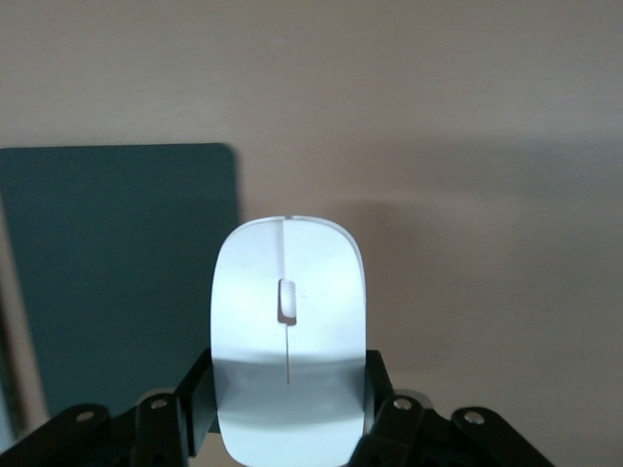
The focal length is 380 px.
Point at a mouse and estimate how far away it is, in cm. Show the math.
Position in the image: (288, 304)
Edge pixels: (210, 341), (365, 341)
Span in the image = 365 - 210 = 155 px
Real span ≈ 5.7 cm
Distance = focal length × real span / span in the image = 380 × 5.7 / 155 = 14.0 cm
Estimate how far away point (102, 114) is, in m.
0.23
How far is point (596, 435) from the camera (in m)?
0.26
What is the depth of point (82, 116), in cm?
22.8
